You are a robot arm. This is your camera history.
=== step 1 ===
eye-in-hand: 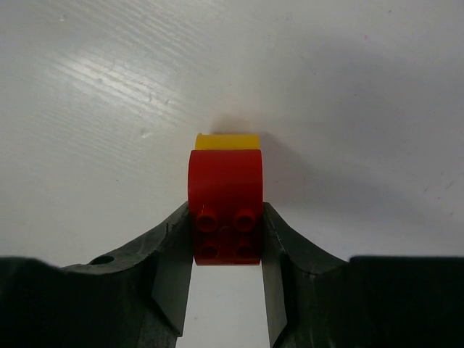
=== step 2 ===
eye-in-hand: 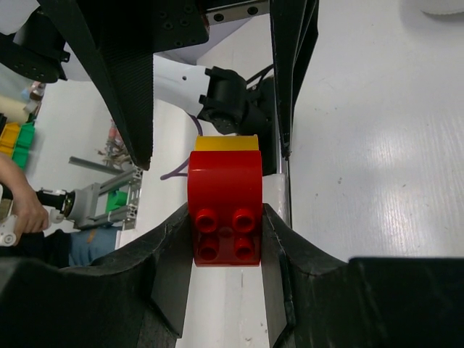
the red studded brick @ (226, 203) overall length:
53 mm
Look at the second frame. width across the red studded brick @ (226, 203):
31 mm
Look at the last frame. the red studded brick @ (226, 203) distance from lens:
121 mm
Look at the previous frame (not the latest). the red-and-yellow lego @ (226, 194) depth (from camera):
119 mm
